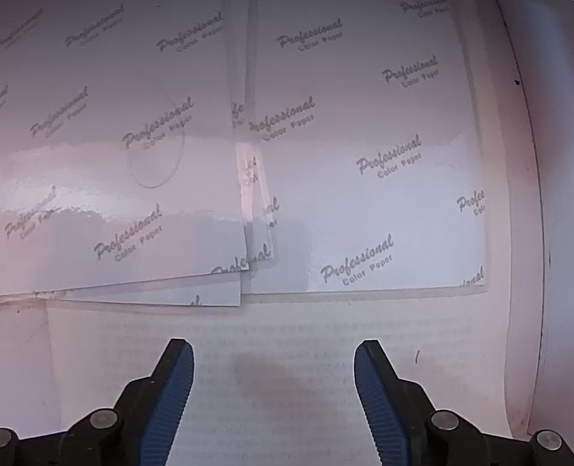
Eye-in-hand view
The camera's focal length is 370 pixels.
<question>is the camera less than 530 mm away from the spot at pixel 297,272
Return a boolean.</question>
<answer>True</answer>
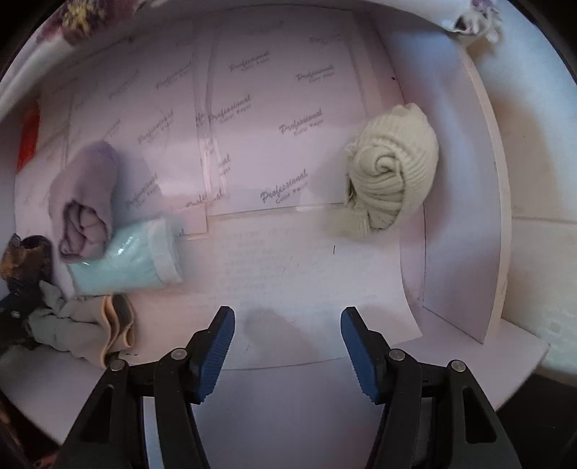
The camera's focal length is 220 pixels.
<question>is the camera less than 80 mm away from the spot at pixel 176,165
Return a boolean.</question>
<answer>False</answer>
